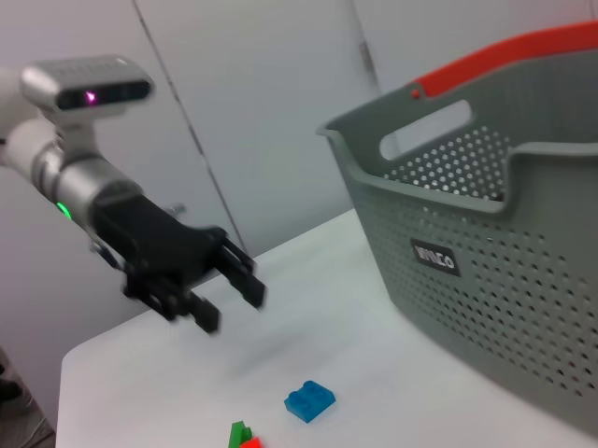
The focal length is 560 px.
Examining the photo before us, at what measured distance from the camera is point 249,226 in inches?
35.93

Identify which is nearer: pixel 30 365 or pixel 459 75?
pixel 459 75

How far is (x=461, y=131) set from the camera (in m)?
0.598

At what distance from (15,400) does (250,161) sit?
2.083 m

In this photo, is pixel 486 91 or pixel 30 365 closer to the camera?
pixel 486 91

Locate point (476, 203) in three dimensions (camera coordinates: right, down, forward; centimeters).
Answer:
(9.9, -1.3, 32.6)

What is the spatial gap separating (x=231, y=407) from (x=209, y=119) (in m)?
0.464

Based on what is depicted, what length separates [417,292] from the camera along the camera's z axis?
1.577ft

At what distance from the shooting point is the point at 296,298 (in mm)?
688

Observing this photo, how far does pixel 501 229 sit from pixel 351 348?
26.1 centimetres

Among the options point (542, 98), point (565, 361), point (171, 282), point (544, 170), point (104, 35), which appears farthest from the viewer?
point (104, 35)

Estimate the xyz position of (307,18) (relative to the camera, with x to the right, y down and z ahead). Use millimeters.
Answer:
(5, -311, 846)

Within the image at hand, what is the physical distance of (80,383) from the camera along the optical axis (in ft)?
2.277

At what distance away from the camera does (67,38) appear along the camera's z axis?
76.8cm

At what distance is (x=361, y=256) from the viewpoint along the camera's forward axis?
732 mm

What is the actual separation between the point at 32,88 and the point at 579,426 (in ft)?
1.478

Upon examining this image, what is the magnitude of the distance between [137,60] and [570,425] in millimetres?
694

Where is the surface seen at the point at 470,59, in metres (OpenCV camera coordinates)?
(0.169, -0.172, 0.584)

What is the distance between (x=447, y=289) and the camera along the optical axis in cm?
42.1

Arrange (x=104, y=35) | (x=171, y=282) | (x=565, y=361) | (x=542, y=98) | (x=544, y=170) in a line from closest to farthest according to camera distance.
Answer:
(x=544, y=170), (x=565, y=361), (x=171, y=282), (x=542, y=98), (x=104, y=35)

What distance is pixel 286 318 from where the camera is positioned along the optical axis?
2.129 feet

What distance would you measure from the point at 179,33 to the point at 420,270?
0.540 m

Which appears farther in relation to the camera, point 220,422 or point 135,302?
point 135,302
